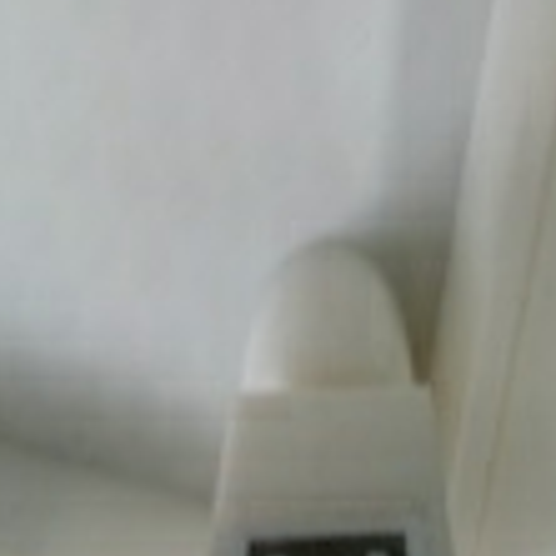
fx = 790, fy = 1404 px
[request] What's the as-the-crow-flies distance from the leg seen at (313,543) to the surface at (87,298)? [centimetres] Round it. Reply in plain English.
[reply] Measured point to point, the leg seen at (313,543) and the surface at (87,298) are 7cm apart.
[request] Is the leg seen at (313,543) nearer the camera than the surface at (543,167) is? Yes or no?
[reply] yes
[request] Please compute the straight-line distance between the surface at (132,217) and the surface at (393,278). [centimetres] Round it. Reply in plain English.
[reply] Straight-line distance, the surface at (132,217) to the surface at (393,278): 5cm.
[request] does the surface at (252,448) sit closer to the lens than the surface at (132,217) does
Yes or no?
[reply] yes
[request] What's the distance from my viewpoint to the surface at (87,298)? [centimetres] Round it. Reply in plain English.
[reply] The distance between the camera and the surface at (87,298) comes out to 16cm.
